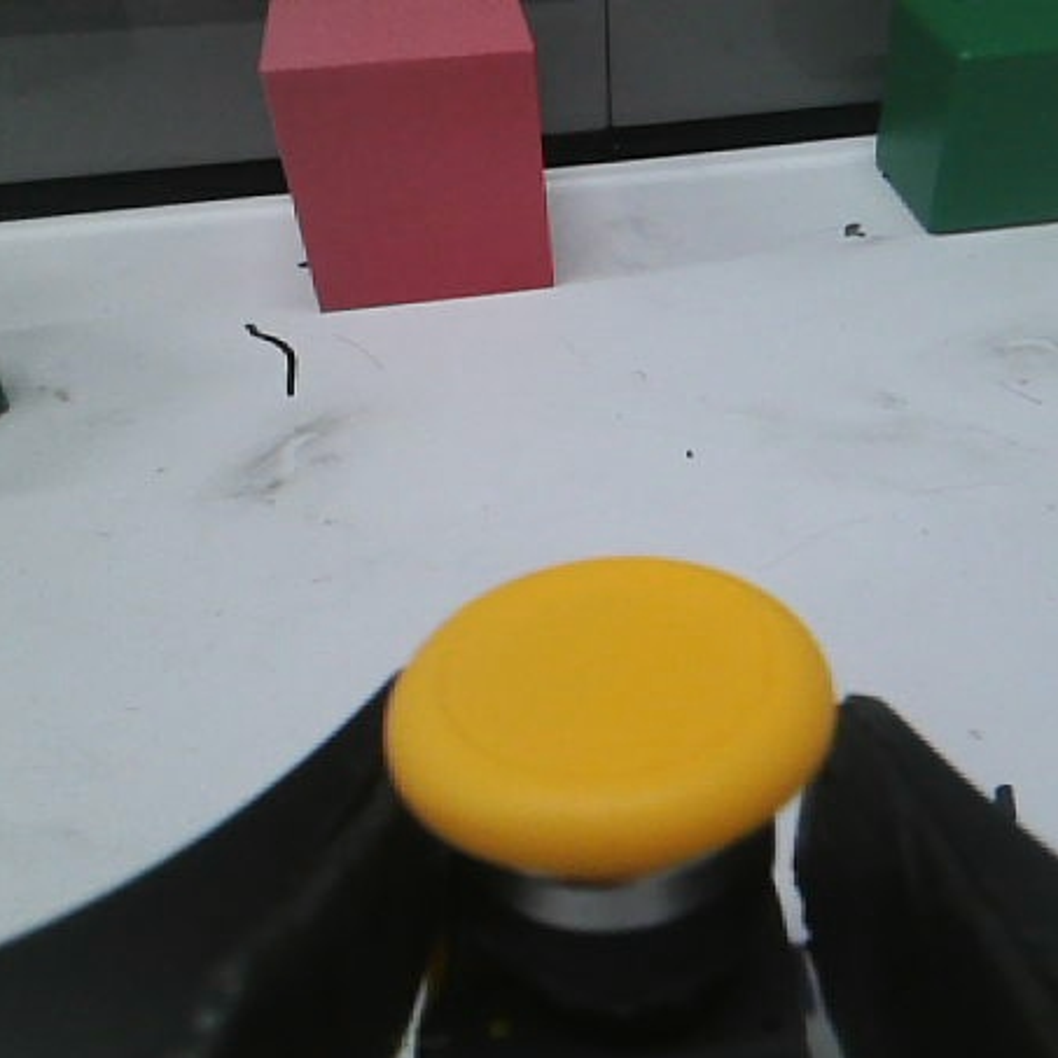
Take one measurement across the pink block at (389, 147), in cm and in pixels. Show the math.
Actual span ≈ 5.8 cm
Edges: (284, 157), (540, 135)
Span in the image = √((540 − 284)² + (157 − 135)²) = 257 px
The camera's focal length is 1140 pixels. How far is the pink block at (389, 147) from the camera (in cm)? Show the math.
Depth = focal length × actual span / span in the image = 1140 × 5.8 / 257 = 25.7 cm
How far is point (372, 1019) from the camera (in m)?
0.088
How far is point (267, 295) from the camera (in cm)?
29.4
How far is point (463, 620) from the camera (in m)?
0.105
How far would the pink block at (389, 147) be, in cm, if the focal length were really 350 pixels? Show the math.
Depth = focal length × actual span / span in the image = 350 × 5.8 / 257 = 7.9 cm
